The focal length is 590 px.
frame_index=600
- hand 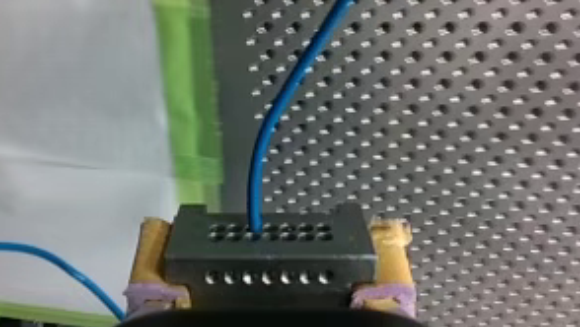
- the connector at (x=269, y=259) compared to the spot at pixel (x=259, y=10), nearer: the connector at (x=269, y=259)
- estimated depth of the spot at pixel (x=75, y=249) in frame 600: 0.579 meters
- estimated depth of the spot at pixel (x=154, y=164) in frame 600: 0.495 meters
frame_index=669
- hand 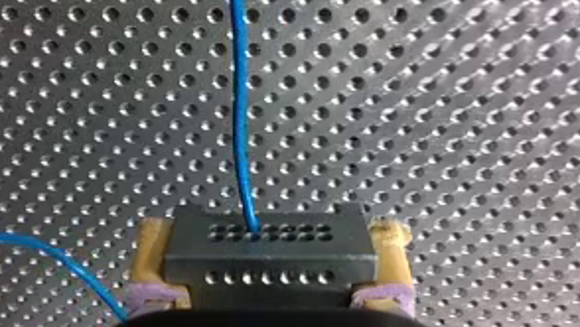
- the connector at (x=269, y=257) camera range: 0.110 meters
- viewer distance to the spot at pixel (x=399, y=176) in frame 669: 0.379 meters
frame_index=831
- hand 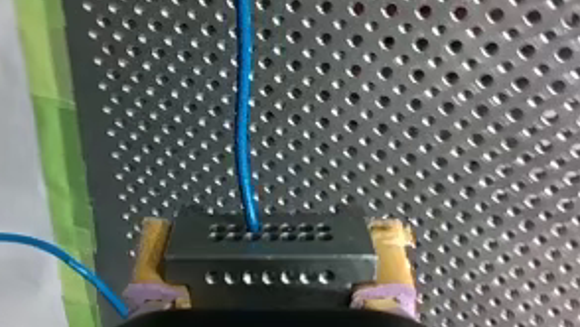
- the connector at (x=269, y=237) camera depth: 0.117 meters
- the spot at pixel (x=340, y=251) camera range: 0.113 meters
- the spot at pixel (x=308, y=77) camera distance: 0.403 meters
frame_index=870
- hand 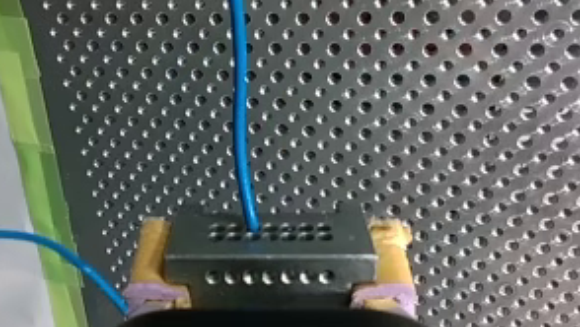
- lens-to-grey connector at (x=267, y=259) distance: 0.111 meters
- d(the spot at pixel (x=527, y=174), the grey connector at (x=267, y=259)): 0.327 meters
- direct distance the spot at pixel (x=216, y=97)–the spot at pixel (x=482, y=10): 0.187 meters
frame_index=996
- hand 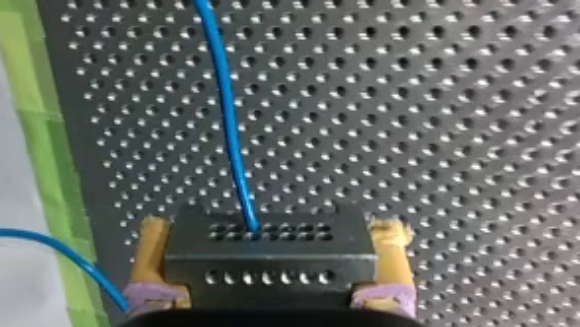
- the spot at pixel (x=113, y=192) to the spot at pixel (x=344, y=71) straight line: 0.225 meters
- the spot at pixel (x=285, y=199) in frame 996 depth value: 0.452 meters
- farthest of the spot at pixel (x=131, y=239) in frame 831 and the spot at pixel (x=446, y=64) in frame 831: the spot at pixel (x=131, y=239) in frame 831
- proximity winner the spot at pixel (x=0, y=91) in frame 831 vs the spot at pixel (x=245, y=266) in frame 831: the spot at pixel (x=245, y=266) in frame 831
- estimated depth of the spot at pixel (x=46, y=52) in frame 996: 0.431 meters
